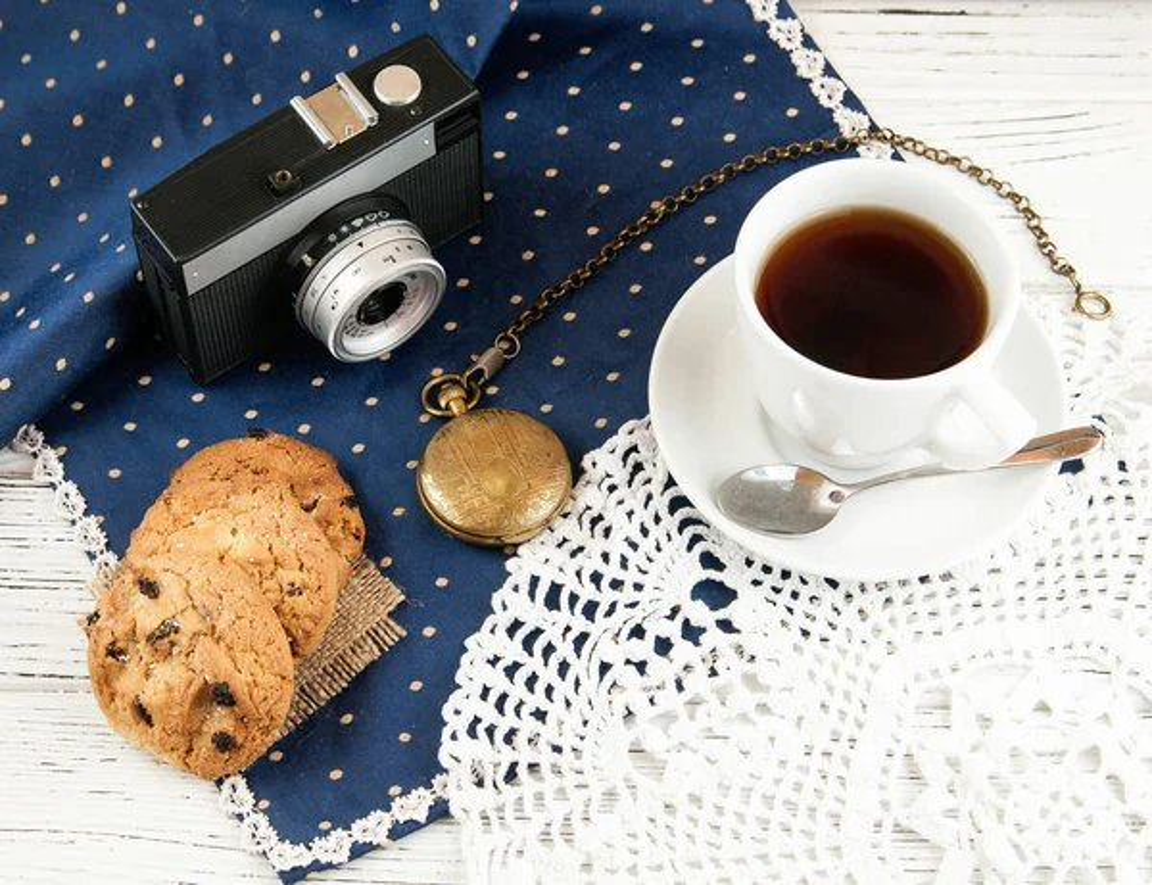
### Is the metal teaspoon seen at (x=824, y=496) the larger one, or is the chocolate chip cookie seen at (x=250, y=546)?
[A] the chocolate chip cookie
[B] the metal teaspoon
[B]

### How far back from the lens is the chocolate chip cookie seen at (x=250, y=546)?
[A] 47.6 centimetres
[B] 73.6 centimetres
[B]

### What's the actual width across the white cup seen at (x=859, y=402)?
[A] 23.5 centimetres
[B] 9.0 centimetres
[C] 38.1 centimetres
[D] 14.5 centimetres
[B]

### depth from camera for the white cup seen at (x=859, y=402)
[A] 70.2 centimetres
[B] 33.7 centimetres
[A]

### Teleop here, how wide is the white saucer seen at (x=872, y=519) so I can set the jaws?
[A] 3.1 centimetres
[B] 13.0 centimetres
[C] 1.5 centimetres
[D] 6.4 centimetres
[B]

